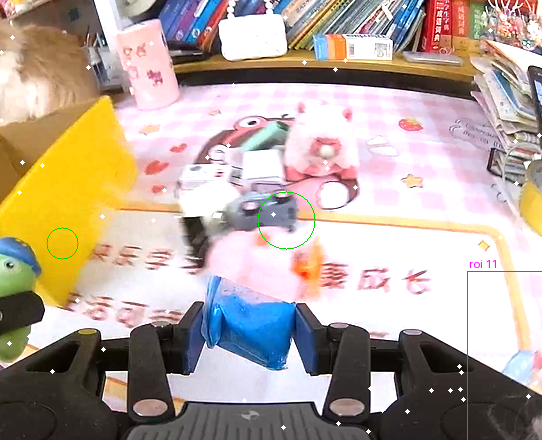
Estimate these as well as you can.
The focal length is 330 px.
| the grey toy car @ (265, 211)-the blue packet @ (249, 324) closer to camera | blue packet |
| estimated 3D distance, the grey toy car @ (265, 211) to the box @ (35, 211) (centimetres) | 20.3 |
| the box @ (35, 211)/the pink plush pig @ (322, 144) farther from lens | pink plush pig |
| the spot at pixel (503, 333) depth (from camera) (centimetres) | 21.3 |
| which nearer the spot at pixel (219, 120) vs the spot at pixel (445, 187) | spot at pixel (445, 187) |
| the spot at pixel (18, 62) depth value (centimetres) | 44.9 |
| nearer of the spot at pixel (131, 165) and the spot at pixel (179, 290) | spot at pixel (179, 290) |
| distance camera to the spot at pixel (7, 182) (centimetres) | 40.8 |
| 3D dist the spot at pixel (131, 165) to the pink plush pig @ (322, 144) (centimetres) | 24.9 |
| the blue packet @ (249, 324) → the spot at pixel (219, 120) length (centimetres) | 44.2 |
